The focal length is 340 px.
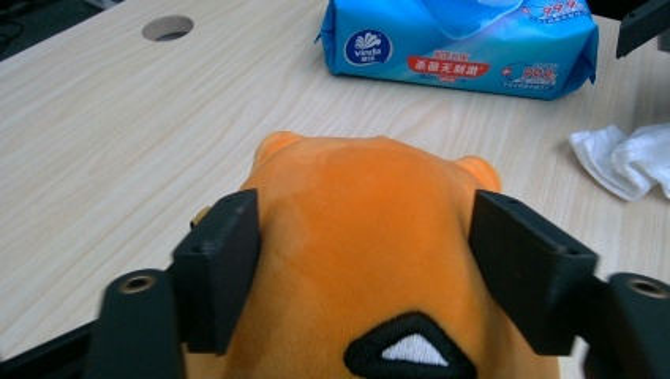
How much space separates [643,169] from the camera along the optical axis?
207 mm

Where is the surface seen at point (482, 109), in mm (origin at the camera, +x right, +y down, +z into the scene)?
(116, -63, 268)

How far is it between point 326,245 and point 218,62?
27.0 centimetres

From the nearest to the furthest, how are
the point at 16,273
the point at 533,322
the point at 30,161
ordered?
the point at 533,322, the point at 16,273, the point at 30,161

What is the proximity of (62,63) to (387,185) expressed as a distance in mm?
351

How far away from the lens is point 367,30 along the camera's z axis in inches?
9.90

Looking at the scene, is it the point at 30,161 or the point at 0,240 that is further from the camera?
the point at 30,161

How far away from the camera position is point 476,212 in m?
0.098

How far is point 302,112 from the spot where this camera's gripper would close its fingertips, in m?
0.170

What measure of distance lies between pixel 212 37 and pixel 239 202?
11.76 inches

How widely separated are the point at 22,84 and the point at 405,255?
36.4 cm

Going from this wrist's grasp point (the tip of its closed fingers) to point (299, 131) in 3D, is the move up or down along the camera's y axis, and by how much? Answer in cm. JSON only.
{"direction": "up", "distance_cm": 5.0}

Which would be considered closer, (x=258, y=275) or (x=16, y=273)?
(x=258, y=275)

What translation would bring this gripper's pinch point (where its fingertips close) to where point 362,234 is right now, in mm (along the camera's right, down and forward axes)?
(-2, 5, -22)

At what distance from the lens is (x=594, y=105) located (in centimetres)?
27.2

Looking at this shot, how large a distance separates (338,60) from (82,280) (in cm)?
22.6

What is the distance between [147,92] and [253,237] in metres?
0.250

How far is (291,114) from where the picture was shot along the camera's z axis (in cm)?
26.5

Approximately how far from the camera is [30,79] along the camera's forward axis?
0.965 feet

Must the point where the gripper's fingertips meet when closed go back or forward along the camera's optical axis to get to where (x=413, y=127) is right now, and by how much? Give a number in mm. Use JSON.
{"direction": "forward", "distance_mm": 144}

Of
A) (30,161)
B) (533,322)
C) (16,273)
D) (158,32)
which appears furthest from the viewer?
(158,32)

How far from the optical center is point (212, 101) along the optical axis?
0.275 meters

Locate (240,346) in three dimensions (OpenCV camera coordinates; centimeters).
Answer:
(-2.3, 3.8, 8.3)

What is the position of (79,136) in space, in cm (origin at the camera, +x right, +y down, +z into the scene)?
(-19.0, -4.0, 25.4)

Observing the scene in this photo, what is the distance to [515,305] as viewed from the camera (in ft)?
0.258

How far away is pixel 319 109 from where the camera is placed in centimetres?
26.8
